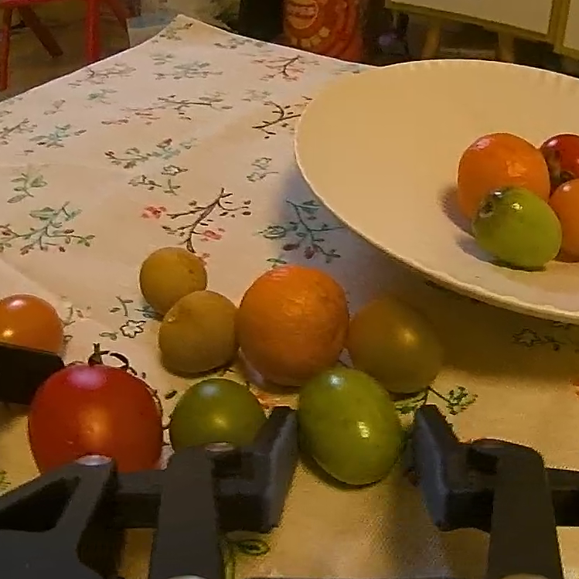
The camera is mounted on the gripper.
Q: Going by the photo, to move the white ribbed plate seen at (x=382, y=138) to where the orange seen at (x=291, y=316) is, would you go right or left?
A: left
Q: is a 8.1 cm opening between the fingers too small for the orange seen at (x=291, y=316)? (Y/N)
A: N.
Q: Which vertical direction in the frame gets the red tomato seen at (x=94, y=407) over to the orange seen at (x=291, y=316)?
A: up
